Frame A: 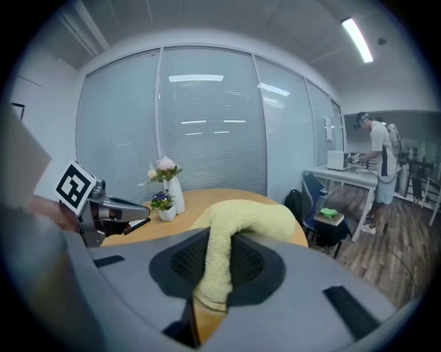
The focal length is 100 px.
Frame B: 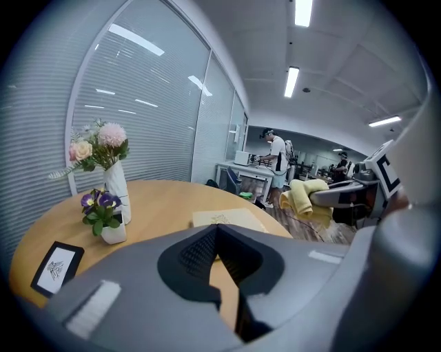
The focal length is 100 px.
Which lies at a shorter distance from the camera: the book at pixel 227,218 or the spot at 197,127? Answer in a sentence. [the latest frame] The nearer one is the book at pixel 227,218.
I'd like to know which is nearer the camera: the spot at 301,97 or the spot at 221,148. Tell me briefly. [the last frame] The spot at 221,148.
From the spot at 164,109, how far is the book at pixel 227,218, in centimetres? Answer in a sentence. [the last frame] The distance is about 91.6 centimeters.
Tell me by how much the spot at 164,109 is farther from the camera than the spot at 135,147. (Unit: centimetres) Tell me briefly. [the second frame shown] 12.6 centimeters behind.
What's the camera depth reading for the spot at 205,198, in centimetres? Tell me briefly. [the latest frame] 54.0 centimeters.
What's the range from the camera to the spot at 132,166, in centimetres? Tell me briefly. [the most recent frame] Estimated at 59.2 centimeters.
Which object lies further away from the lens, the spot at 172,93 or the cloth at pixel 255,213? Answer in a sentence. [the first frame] It's the spot at 172,93.
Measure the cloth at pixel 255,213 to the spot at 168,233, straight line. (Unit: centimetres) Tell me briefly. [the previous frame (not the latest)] ~42.2 centimeters
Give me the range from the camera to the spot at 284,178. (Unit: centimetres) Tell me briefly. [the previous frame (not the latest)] 127.4 centimeters, roughly.
